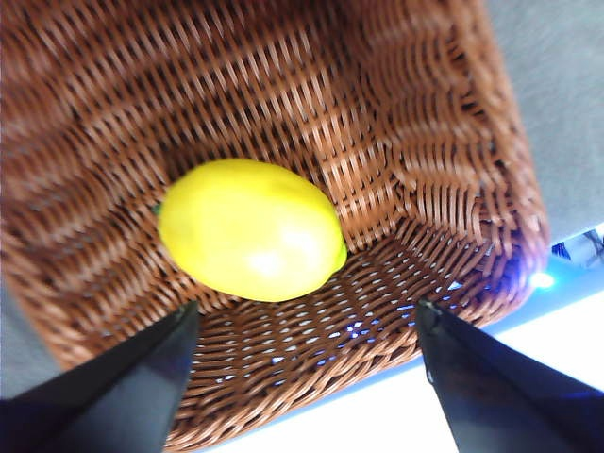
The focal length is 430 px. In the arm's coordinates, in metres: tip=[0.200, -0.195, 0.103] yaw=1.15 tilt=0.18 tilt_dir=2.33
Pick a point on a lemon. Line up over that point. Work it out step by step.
Lemon: pixel (250, 229)
Going straight down, the gripper lands at: (302, 275)
Gap right in the picture: about -0.020 m
Gap up in the picture: about 0.020 m
Picture right, in the arm's axes = (cos(yaw), sin(yaw)) = (cos(1.15), sin(1.15)) = (0.408, 0.913)
Picture up, in the arm's axes = (-sin(yaw), cos(yaw)) = (-0.913, 0.408)
Move = gap right * picture right + gap up * picture up = -0.020 * (0.408, 0.913) + 0.020 * (-0.913, 0.408) = (-0.026, -0.010) m
Goal = tip + move = (0.200, -0.195) + (-0.026, -0.010) = (0.174, -0.205) m
Distance to move = sqrt((-0.026)^2 + (-0.010)^2) = 0.028 m
Already lined up (within 0.02 m)? 0.028 >= 0.02, so no
